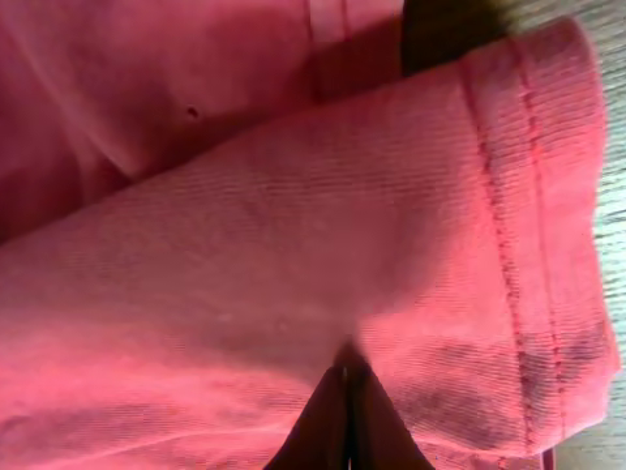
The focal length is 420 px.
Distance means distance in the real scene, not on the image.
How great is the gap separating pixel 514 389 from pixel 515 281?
2.8 centimetres

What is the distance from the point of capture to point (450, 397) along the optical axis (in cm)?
9.9

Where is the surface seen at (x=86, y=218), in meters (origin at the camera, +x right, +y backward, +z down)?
(-0.050, -0.098, -0.004)

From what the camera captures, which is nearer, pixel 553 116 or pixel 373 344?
pixel 553 116

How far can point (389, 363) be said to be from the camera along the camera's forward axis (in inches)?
3.89

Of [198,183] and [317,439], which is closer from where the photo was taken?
[317,439]

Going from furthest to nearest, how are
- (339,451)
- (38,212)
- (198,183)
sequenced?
(38,212) > (198,183) > (339,451)

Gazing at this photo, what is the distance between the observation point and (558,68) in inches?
2.52

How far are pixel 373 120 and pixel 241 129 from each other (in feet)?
0.09

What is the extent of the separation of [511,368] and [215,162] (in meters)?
0.08

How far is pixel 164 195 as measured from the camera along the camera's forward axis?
0.09 metres

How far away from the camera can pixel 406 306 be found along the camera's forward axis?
88mm

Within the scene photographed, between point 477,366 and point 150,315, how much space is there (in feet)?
0.25

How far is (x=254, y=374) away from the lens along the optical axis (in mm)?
107

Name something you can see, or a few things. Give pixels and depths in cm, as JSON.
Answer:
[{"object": "stitched hem", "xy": [535, 223], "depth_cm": 7.6}]

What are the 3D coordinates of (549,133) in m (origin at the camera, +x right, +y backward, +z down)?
(0.040, -0.067, -0.017)

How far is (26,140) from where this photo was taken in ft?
0.33

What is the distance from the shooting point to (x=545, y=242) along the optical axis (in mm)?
78
